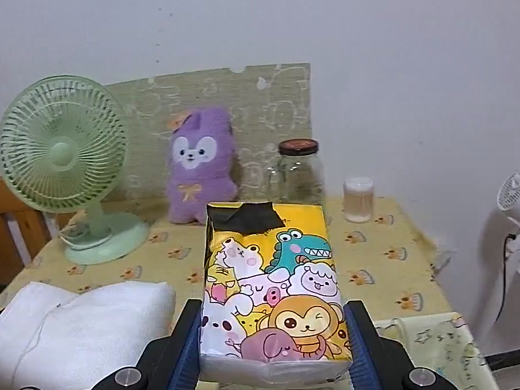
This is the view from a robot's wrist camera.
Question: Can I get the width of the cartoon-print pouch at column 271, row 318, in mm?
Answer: 45 mm

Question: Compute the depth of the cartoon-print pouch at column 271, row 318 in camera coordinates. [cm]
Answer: 11 cm

